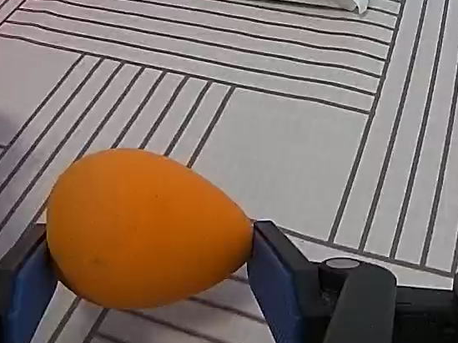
How broad is the orange sponge egg at pixel x=140, y=229, in centimeters? Say it as you would aloud.
five centimetres
Give me the depth of the orange sponge egg at pixel x=140, y=229. In centimeters, please. Say it as you would aloud.
thirteen centimetres
